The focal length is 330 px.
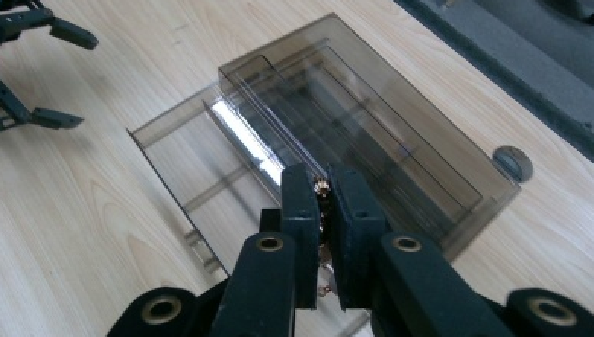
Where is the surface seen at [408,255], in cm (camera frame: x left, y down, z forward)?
(-2.3, 1.8, 6.8)

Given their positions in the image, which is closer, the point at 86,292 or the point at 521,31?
the point at 86,292

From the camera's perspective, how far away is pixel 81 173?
1.085ft

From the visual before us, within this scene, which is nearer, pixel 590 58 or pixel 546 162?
pixel 546 162

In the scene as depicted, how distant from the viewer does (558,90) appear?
1.240 meters

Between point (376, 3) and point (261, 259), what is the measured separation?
0.505 m

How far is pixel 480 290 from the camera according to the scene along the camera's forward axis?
330mm

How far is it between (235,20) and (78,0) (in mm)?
206

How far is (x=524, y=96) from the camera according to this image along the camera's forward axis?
1.252m

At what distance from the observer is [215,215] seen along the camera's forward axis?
12.93 inches

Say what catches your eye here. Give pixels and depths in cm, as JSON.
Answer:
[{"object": "box", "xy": [363, 116], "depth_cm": 36.3}, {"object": "round grommet", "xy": [514, 163], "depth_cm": 39.7}]

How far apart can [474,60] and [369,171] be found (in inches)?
48.46

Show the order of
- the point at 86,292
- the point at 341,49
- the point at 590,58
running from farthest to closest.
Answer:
the point at 590,58 → the point at 341,49 → the point at 86,292

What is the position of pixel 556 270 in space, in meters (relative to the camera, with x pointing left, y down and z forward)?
(-0.270, 0.106, 0.348)

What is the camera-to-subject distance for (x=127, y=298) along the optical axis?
0.948 feet

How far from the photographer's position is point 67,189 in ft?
1.056

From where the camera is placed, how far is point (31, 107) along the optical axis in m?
0.354

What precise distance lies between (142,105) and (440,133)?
0.316m
